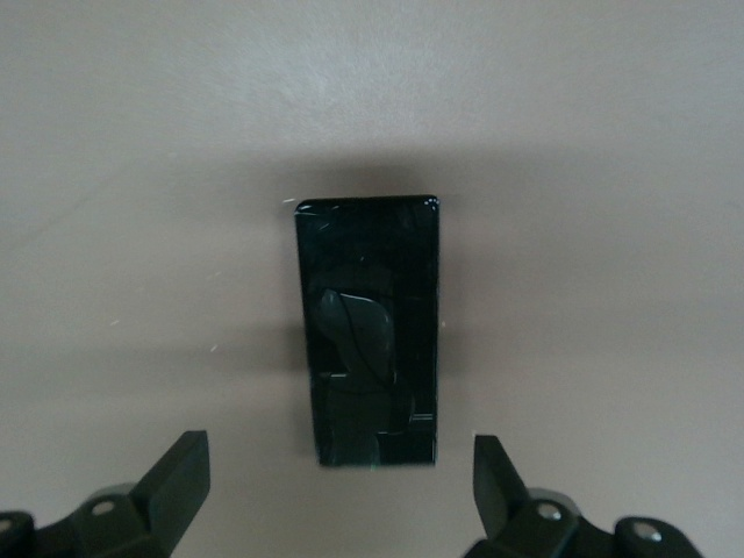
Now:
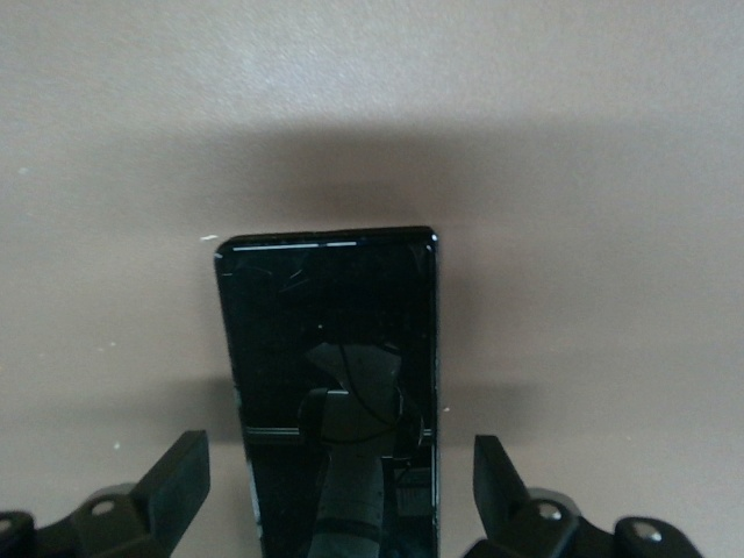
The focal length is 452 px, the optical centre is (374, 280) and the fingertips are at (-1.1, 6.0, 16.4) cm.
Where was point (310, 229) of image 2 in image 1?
[357, 196]
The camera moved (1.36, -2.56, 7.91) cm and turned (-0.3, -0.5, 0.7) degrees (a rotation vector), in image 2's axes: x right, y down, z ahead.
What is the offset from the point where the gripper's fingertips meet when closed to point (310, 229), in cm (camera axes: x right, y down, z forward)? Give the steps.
Match in image 1: (357, 196)
Lens distortion: small
Corrected for the turn = (357, 196) rotated by (0.3, 0.5, -0.7) degrees = (360, 194)
Disparity in x = 360 - 310 = 50 px
Pixels from centre = 360 - 374 = -14 px
Depth = (focal length * move right - pixels from centre * move ahead) / disparity = (452 * 1.36 - (-14) * 7.91) / 50 = (614.72 - (-110.74)) / 50 = 725.46 / 50 = 14.5 cm
Right of the camera = (x - centre x) * depth / focal length = (310 - 374) * 14.5 / 452 = -2.1 cm
Down from the camera = (y - centre y) * depth / focal length = (229 - 280) * 14.5 / 452 = -1.6 cm
Offset = (right, down, depth) - fingertips = (-2.1, -1.6, 14.5) - (-1.1, 6.0, 16.4) = (-1.0, -7.6, -1.9) cm
Is that point where the fingertips would close? no
